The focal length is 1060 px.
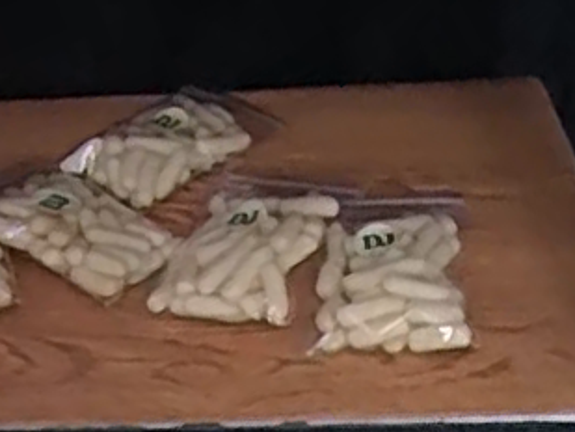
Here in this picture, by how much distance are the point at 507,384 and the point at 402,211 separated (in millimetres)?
130

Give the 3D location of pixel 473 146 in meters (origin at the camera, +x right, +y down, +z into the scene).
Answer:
(0.126, -0.048, 0.744)

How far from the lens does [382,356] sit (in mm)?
585

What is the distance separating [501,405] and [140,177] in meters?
0.257

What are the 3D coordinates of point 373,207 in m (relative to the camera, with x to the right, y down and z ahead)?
(0.052, -0.006, 0.664)

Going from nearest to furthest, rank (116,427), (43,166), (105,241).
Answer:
(116,427), (105,241), (43,166)

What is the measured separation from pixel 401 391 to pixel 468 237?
0.129 metres

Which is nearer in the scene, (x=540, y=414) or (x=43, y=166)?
(x=540, y=414)

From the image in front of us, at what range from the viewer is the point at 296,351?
586 millimetres

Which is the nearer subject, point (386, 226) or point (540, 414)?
point (540, 414)

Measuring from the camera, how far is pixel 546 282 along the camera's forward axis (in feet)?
2.100

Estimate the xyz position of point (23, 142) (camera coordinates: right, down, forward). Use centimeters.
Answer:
(-18.2, -5.0, 71.9)

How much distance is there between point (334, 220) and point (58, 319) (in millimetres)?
174

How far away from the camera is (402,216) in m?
0.650

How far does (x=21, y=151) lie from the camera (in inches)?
28.00

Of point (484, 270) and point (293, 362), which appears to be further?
point (484, 270)

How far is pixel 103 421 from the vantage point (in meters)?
0.557

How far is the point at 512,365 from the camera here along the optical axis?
1.912ft

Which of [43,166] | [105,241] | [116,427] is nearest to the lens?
[116,427]

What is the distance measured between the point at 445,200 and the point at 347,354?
143mm

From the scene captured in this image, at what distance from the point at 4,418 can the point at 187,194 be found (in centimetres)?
19.4

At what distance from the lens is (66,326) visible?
605 mm

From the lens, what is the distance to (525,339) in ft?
1.962
